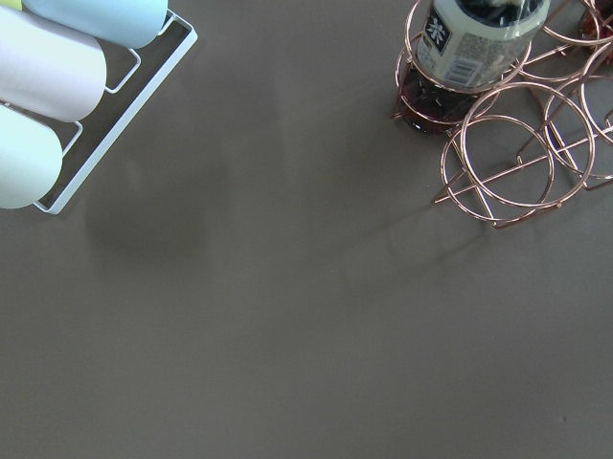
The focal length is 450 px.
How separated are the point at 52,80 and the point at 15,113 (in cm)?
3.6

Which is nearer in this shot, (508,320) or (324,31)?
(508,320)

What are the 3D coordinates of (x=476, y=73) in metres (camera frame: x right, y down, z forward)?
(0.109, -0.103, 0.287)

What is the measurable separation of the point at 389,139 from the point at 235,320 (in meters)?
0.224

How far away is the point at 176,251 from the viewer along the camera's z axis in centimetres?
42.2

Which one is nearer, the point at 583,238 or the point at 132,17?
the point at 132,17

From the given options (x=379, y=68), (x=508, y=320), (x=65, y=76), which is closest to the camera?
(x=65, y=76)

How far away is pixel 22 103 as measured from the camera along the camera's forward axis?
32.8cm

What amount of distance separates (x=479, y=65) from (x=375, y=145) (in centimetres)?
15.5

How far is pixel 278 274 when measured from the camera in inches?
16.27

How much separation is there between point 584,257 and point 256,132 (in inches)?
12.72

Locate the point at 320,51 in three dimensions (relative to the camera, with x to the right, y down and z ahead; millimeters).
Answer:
(13, -179, 440)

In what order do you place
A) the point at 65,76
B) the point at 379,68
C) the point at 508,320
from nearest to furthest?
the point at 65,76 < the point at 508,320 < the point at 379,68

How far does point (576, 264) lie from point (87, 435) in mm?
467

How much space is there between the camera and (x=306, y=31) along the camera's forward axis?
0.444 m

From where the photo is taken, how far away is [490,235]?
40.6cm

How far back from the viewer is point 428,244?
40.8 centimetres

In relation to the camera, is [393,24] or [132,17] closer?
[132,17]

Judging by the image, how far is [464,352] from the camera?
0.393 m

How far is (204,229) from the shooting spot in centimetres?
42.4

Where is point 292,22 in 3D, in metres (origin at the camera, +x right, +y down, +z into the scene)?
(-0.014, -0.211, 0.446)

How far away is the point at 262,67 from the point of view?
1.450 ft

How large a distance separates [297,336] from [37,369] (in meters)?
0.245
